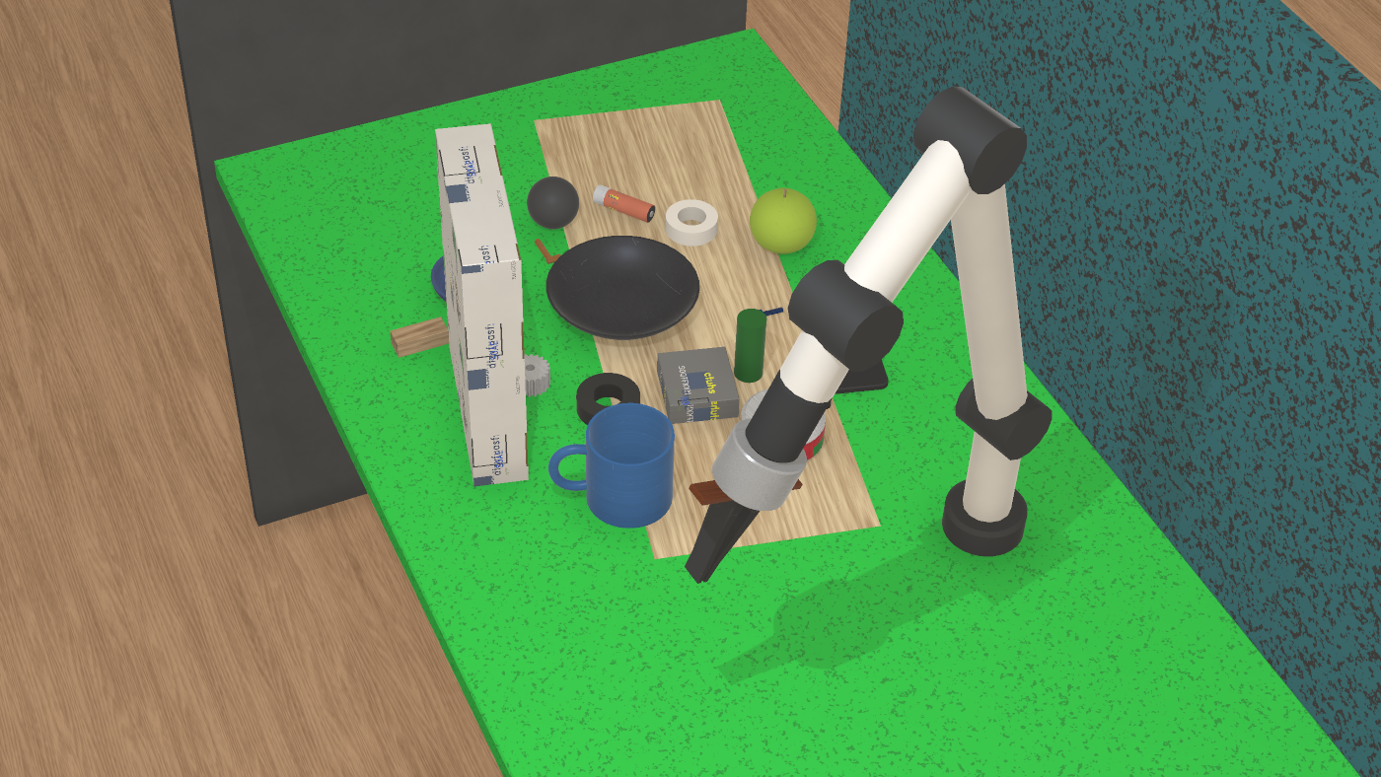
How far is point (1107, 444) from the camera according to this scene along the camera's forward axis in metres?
2.49

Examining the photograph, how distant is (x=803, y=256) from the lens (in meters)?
2.42

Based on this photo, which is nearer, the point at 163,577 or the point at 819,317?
the point at 819,317

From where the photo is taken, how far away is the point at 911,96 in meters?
2.70

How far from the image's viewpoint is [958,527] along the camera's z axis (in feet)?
6.88

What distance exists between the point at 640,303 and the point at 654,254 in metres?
0.06

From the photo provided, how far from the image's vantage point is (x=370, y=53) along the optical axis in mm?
2559

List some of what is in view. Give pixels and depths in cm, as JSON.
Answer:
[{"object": "block", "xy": [419, 336], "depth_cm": 228.2}]

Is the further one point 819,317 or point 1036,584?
point 1036,584

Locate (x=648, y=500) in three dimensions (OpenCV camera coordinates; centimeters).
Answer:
(-4.0, 10.8, 210.2)

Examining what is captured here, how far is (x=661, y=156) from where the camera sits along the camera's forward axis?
8.333ft

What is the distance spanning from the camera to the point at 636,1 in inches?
105.43

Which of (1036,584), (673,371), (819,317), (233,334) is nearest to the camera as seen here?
(819,317)

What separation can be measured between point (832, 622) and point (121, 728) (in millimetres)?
1124

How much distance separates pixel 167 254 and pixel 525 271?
1195 millimetres

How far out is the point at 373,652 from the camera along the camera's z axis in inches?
112.23

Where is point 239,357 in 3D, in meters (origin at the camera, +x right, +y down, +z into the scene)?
(-0.575, -0.040, 2.783)

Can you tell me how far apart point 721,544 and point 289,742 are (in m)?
1.13
